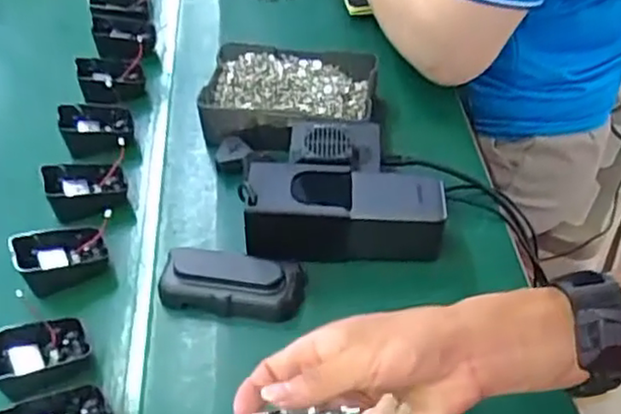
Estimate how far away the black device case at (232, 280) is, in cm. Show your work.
Endpoints: (160, 276), (304, 297)
Physical size ≈ 11.2 cm
Apparent size = √((304 − 160)² + (297 − 276)²) = 146 px
Focal length ≈ 660 px
Depth = focal length × physical size / apparent size = 660 × 11.2 / 146 = 50.6 cm
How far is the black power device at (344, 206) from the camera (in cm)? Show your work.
Endpoints: (244, 209), (446, 220)
Physical size ≈ 16.2 cm
Apparent size = √((446 − 244)² + (220 − 209)²) = 202 px
Depth = focal length × physical size / apparent size = 660 × 16.2 / 202 = 52.9 cm
